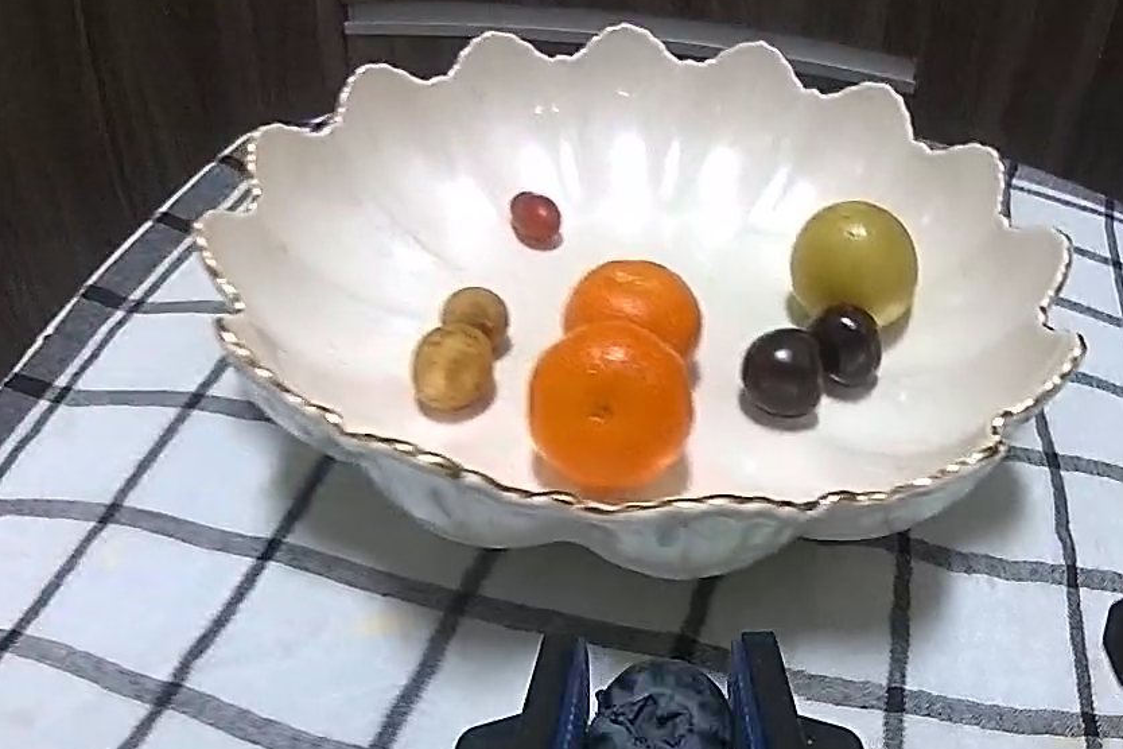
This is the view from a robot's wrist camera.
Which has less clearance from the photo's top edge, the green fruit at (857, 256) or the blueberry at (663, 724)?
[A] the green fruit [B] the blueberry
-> [A] the green fruit
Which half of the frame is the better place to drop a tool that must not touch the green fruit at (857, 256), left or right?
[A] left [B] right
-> [A] left
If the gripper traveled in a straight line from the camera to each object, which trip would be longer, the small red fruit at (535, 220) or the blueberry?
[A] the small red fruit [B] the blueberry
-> [A] the small red fruit
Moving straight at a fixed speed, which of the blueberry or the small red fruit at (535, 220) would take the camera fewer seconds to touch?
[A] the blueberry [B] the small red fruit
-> [A] the blueberry
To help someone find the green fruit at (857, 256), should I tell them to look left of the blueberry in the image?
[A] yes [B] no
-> [B] no
